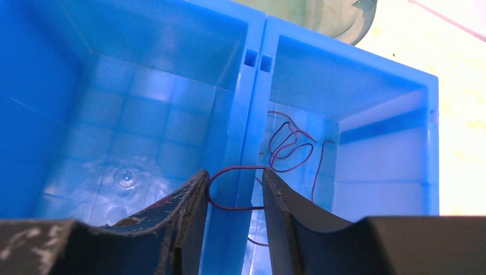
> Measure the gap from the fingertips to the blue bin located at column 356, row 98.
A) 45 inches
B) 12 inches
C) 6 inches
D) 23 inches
C
